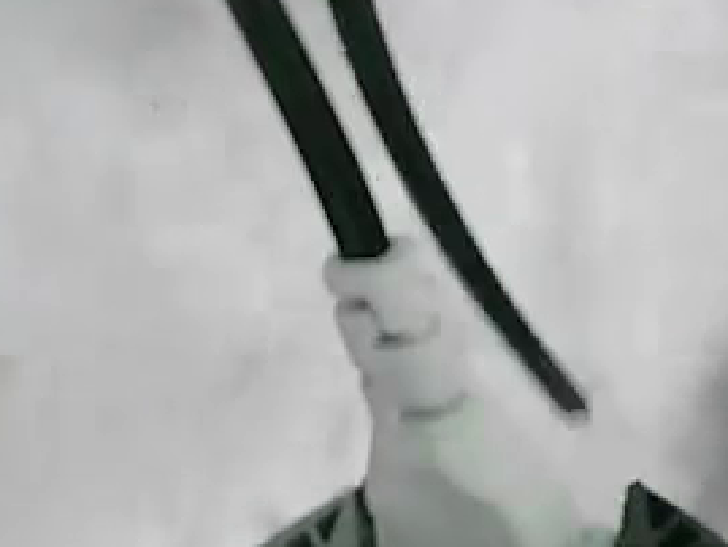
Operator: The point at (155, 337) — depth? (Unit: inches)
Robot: It's 7.7 in away.
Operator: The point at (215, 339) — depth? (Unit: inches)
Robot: It's 7.6 in away.
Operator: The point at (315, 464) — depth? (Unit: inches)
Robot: It's 8.0 in away.
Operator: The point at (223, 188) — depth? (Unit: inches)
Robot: It's 7.1 in away.
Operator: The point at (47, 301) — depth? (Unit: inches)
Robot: It's 7.7 in away.
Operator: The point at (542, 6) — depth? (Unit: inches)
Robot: It's 6.3 in away.
